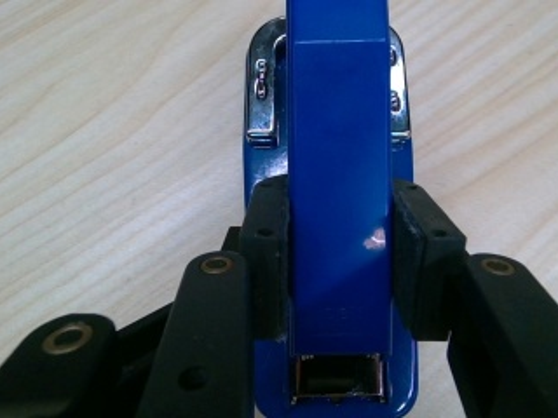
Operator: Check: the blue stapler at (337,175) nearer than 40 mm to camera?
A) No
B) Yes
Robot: A
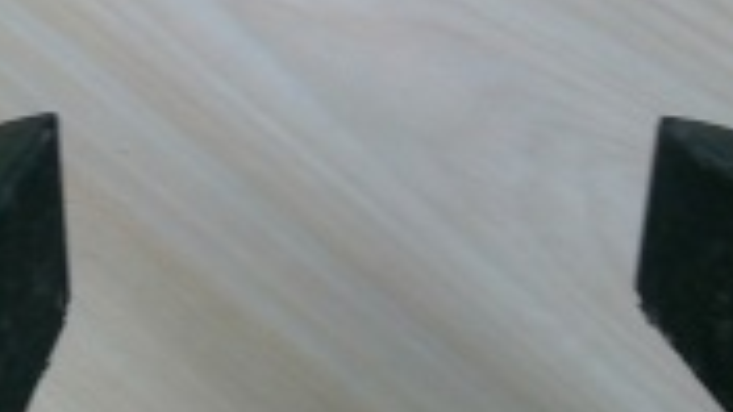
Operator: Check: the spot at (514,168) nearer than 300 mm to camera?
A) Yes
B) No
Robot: A
